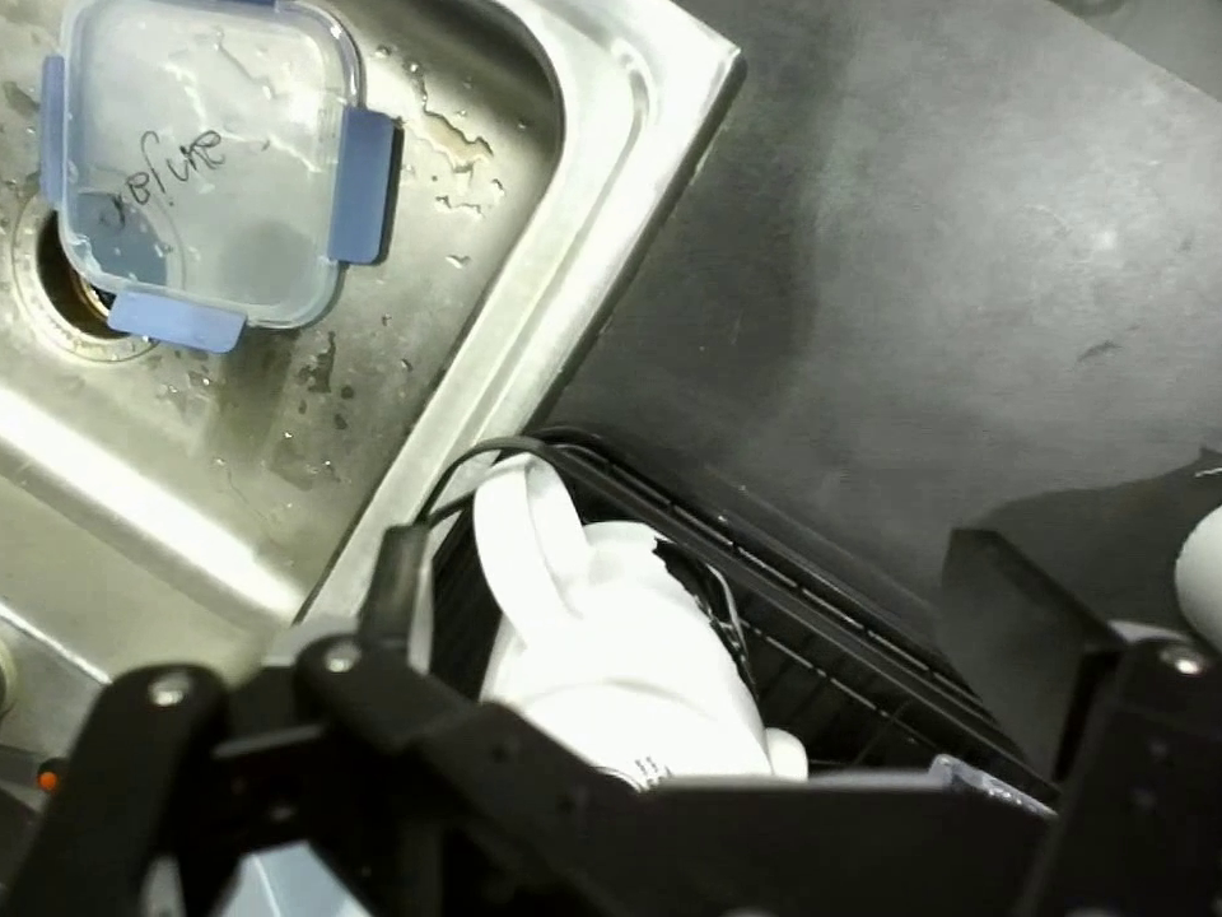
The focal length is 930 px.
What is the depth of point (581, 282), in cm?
36.5
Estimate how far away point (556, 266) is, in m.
0.368
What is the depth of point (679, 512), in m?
0.347
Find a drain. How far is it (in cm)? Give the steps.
Pixel: (64, 303)
Opposite edges: (15, 233), (113, 360)
Size in the image = √((113 - 15)² + (360 - 233)²) = 160 px
Real size ≈ 9.5 cm
Distance from the camera = focal length · real size / size in the image = 930 · 9.5 / 160 = 55.2 cm
